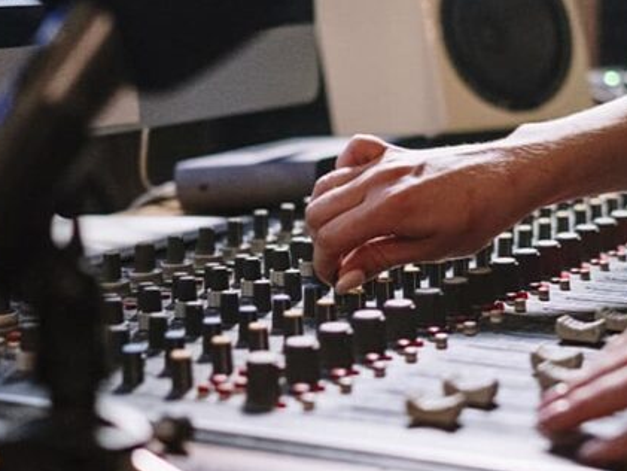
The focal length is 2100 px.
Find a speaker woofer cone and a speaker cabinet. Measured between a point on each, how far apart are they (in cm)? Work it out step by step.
Speaker woofer cone: pixel (505, 30), depth: about 141.7 cm
Speaker cabinet: pixel (452, 33), depth: about 136.8 cm
Difference across the image: about 3.7 cm
Depth difference = 141.7 - 136.8 = 4.9 cm
Distance = sqrt(difference across the image^2 + depth difference^2) = sqrt(3.7^2 + 4.9^2) = 6.1 cm
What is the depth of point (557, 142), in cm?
93.8
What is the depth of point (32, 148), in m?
0.593
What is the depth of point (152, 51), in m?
0.617
